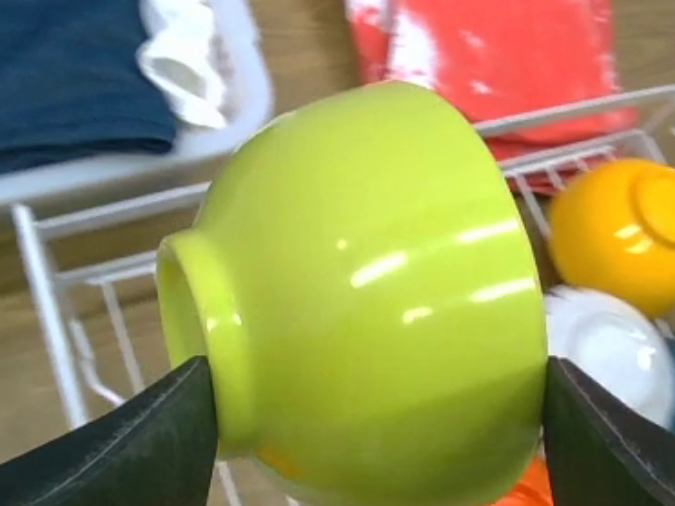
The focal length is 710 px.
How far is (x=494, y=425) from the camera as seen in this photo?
0.445 feet

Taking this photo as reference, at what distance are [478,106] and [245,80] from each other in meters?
0.169

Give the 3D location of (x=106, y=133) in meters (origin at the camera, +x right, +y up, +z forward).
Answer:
(-0.102, 0.053, 0.331)

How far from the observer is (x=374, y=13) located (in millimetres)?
506

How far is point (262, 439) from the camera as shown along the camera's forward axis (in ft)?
0.473

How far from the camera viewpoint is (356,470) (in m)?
0.139

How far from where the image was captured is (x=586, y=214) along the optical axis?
16.59 inches

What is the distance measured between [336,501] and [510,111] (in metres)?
0.385

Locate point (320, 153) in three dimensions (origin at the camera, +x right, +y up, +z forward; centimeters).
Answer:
(-0.3, 2.0, 14.6)

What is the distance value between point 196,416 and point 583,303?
302 mm

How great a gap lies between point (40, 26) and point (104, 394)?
0.188 m

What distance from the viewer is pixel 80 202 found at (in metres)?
0.355

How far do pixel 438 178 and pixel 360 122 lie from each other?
0.074 ft

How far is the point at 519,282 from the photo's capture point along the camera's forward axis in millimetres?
133

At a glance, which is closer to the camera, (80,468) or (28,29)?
(80,468)

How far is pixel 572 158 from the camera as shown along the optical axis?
48.3cm

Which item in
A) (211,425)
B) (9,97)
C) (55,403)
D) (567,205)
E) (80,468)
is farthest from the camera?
(567,205)

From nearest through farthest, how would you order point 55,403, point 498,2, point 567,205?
point 55,403
point 567,205
point 498,2

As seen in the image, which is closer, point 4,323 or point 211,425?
point 211,425

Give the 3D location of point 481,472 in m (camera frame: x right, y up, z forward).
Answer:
(0.029, -0.045, 0.140)

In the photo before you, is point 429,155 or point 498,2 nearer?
point 429,155

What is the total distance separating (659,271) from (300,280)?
336 mm

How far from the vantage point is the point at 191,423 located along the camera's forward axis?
0.123 metres
